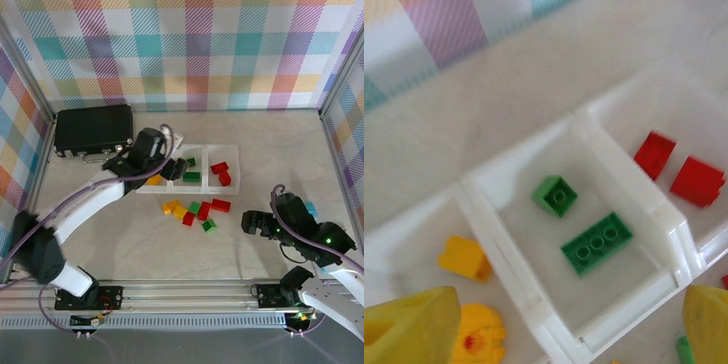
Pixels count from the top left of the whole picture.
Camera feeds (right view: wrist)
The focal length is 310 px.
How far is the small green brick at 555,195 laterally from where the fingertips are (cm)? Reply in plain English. The left/right gap between the gripper fingers and the small green brick at 555,195 measures 1.4 cm to the left.
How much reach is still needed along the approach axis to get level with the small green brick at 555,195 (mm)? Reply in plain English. Measured along the approach axis, the fingertips are short of the small green brick at 555,195 by 212 mm.
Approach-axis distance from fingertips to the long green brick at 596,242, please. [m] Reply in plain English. The remaining forward travel before the fingers are even with the long green brick at 596,242 is 0.172 m.
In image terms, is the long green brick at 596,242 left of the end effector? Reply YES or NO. NO
